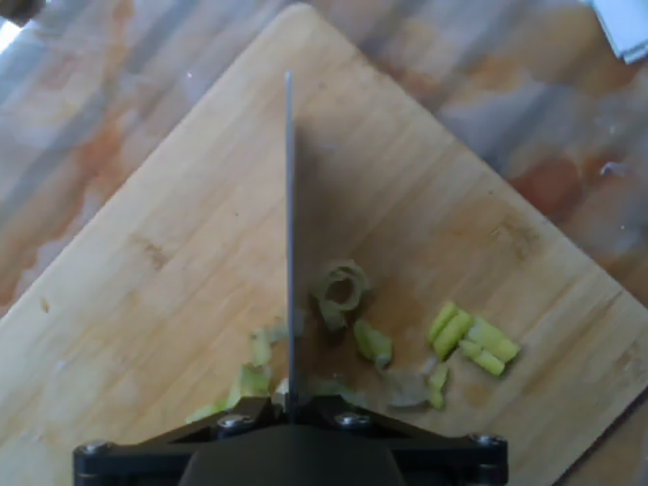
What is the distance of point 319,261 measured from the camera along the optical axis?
274 millimetres

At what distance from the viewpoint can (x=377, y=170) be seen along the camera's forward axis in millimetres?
273

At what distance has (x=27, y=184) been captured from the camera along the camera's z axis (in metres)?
0.289

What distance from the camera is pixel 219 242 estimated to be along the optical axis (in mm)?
274

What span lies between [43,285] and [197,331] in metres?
0.073

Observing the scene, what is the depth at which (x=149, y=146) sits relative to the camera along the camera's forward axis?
28.9cm

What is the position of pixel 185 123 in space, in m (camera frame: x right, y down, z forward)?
(-0.062, -0.054, 0.272)

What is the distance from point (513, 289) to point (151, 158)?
0.565ft

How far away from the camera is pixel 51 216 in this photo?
0.290 meters

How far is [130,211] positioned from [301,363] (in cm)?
10.4

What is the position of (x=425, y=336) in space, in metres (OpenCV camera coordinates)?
(0.046, 0.042, 0.276)

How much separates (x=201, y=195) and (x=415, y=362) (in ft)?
0.400

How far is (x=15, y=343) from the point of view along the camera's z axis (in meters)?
0.275

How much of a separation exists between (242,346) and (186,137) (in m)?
0.098

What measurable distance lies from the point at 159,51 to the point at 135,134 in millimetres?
41

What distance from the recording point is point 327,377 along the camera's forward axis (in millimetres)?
276

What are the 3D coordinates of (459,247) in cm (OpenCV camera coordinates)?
(6.1, 0.2, 27.5)

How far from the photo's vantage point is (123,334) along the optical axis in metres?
0.275
